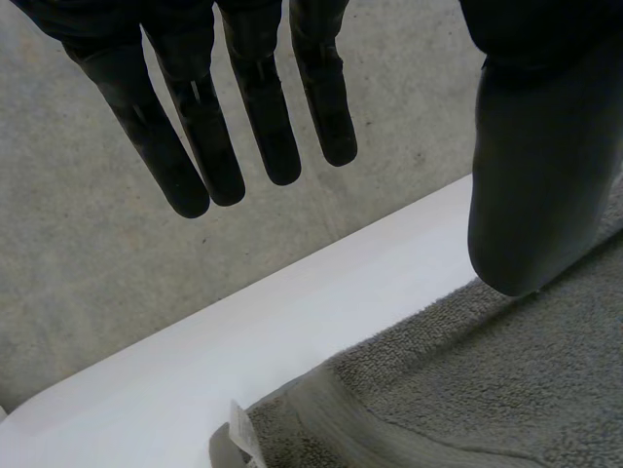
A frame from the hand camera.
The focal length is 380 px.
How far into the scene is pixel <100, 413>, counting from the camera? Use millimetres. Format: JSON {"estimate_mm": 408}
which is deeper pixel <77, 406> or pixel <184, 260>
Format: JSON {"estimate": "pixel <184, 260>"}
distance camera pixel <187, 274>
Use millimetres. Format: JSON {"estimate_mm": 618}
